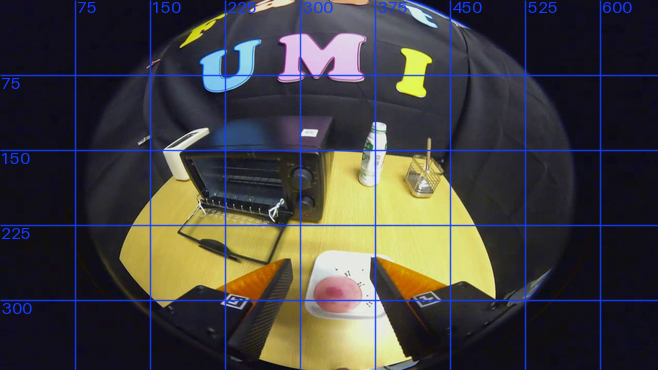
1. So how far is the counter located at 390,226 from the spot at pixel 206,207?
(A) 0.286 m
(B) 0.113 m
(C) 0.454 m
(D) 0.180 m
C
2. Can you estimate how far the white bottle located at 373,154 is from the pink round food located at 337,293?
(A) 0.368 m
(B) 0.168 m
A
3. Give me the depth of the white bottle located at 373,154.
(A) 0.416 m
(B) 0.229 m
A
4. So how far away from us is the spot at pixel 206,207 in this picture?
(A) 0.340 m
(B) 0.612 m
A
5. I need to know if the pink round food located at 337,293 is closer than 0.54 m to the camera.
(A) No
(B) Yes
B
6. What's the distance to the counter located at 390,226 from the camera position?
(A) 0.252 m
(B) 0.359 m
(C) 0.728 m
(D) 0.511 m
B
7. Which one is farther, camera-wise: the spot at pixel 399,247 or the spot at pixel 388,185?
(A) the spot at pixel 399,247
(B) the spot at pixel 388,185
B
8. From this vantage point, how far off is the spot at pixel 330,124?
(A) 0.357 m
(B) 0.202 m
A
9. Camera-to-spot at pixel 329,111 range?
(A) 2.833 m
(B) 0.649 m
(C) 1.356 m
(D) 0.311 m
B
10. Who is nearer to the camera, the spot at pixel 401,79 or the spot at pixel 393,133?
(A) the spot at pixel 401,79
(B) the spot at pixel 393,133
A
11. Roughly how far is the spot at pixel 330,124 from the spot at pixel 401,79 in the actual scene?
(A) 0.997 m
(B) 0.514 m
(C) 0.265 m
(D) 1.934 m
B
